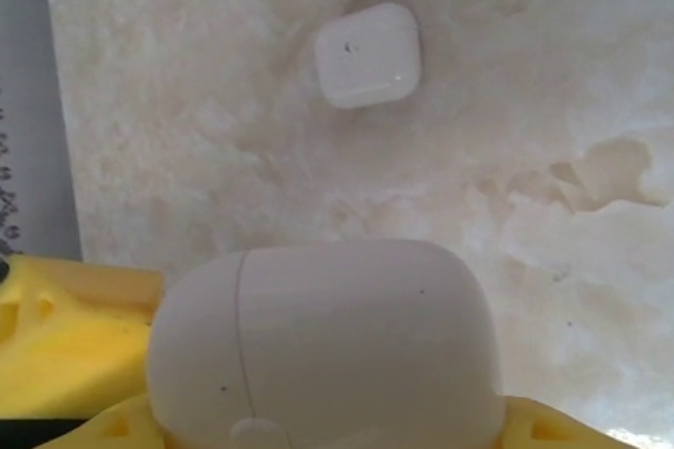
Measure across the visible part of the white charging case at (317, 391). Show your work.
Actual span ≈ 4.1 cm
Endpoints: (153, 410), (496, 371)
Span in the image = √((496 - 153)² + (410 - 371)²) = 345 px
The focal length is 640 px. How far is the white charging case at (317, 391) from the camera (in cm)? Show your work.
Depth = focal length × actual span / span in the image = 640 × 4.1 / 345 = 7.6 cm
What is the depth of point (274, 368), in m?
0.071
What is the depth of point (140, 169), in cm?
51.3
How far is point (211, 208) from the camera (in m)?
0.446
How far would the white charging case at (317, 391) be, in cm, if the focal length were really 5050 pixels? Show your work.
Depth = focal length × actual span / span in the image = 5050 × 4.1 / 345 = 60.0 cm
